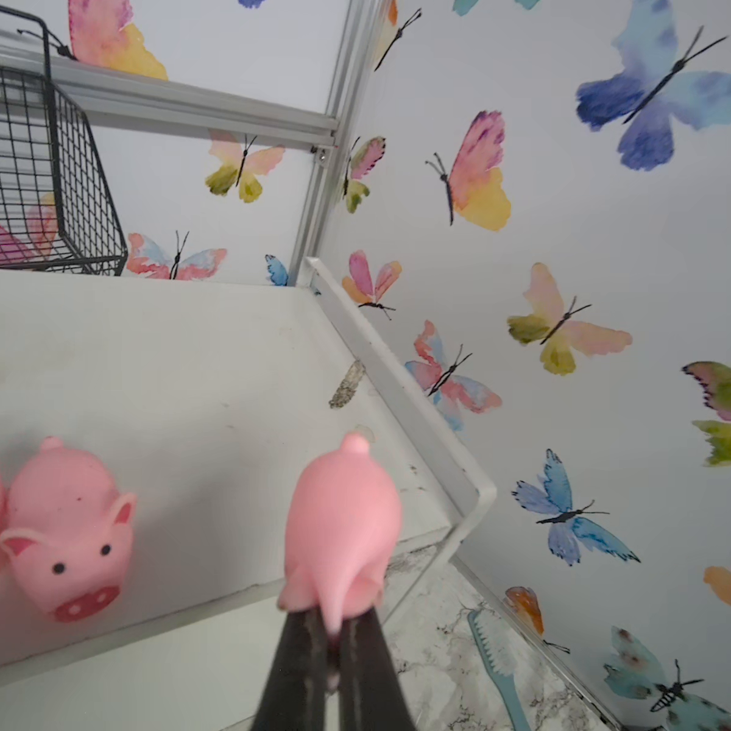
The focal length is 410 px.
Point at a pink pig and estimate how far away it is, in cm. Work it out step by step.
Location: (67, 539)
Edge pixels: (9, 489), (124, 575)
Apparent size = sqrt((124 - 9)^2 + (575 - 489)^2) = 144 px
Actual size: about 3.9 cm
Distance = focal length * actual size / apparent size = 410 * 3.9 / 144 = 11.1 cm
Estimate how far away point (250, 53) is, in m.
0.448
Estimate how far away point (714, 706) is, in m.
0.453
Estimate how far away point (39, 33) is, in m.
0.324
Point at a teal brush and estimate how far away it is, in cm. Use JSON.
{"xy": [485, 625], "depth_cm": 52.7}
